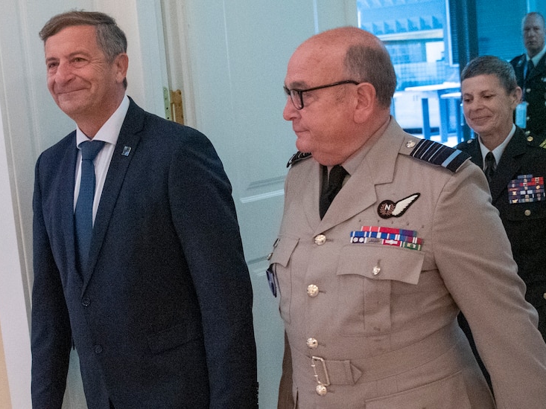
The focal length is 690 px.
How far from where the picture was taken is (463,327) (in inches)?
86.7

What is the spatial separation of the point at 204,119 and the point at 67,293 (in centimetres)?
79

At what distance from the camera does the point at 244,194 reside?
241cm

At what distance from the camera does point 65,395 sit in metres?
2.03

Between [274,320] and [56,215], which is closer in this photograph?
[56,215]

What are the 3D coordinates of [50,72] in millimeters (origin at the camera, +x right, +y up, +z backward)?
(-558, 331, -1746)

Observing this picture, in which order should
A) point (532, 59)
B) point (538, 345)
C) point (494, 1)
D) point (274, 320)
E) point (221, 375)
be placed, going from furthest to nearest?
point (494, 1)
point (532, 59)
point (274, 320)
point (221, 375)
point (538, 345)

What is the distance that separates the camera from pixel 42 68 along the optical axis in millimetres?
1983

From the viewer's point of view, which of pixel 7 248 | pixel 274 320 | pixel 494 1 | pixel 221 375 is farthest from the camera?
pixel 494 1

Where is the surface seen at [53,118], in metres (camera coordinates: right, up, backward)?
(-0.64, 0.25, -2.02)

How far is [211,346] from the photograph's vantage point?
1620 mm

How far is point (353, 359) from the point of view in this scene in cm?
140

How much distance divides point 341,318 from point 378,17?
674 cm

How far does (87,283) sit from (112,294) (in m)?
0.07

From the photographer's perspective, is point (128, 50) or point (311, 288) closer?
point (311, 288)

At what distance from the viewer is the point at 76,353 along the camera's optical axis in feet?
6.72

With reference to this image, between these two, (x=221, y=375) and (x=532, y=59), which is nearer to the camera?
(x=221, y=375)

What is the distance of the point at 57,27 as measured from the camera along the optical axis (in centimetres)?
172

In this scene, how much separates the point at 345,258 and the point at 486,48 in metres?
6.50

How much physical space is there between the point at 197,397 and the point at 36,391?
1.55 feet

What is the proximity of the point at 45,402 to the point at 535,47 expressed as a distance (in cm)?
492

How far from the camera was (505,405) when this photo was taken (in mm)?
1356

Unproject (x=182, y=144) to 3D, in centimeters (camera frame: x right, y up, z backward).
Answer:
(-22, 14, -168)
